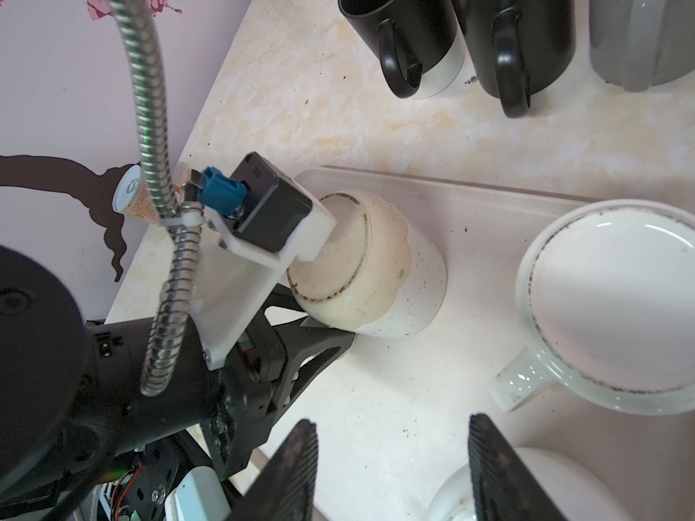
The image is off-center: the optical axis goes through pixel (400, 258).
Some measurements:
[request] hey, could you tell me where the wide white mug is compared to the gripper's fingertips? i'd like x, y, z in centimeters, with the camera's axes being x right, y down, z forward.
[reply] (9.7, -3.2, 3.1)
